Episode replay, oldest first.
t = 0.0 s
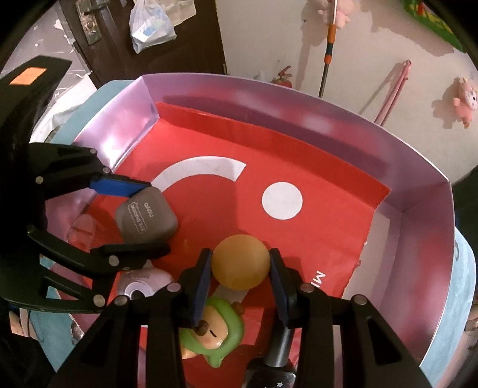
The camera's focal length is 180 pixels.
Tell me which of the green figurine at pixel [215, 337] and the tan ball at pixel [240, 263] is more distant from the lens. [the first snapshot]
the tan ball
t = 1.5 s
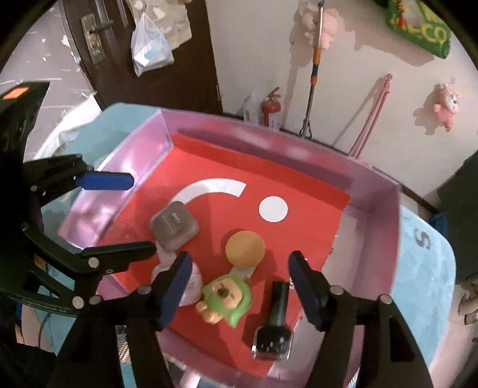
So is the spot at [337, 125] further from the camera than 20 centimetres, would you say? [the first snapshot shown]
no
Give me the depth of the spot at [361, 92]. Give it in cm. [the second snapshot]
66.4 centimetres
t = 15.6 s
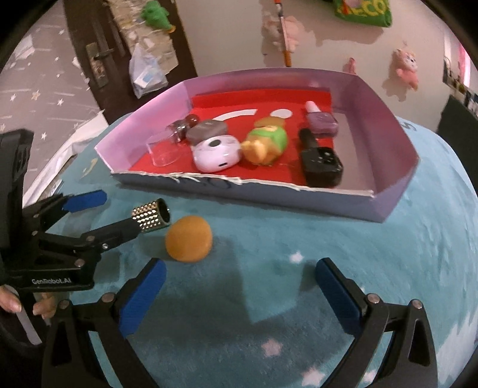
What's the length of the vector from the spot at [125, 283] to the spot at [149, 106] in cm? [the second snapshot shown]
38.6 centimetres
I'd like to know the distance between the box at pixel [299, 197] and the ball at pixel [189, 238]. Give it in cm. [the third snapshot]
8.1 centimetres
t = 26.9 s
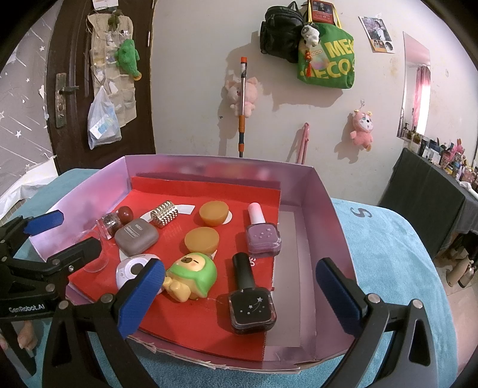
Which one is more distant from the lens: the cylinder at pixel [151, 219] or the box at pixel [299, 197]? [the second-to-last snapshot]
the cylinder
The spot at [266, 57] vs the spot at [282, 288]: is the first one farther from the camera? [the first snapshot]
yes
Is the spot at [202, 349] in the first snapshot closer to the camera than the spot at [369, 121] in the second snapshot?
yes
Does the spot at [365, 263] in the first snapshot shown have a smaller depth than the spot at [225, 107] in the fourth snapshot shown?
yes
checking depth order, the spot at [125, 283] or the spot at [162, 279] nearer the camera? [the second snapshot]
the spot at [162, 279]
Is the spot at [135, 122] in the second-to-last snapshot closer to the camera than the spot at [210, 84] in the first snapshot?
no
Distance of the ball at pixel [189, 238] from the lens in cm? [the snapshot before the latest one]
12.5 centimetres
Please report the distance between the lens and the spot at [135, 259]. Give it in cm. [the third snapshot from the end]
10.6 centimetres
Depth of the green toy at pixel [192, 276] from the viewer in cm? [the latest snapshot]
12.9 centimetres
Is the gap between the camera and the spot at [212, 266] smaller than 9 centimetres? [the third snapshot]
no
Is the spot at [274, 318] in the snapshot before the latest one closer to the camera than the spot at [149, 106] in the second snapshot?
yes
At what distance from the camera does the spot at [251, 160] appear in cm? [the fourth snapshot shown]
23.9 centimetres
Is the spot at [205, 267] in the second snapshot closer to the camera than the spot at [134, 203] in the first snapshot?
no
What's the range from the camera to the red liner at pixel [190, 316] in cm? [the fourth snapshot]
13.1 centimetres
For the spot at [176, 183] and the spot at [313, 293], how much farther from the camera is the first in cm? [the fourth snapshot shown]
11.3 centimetres
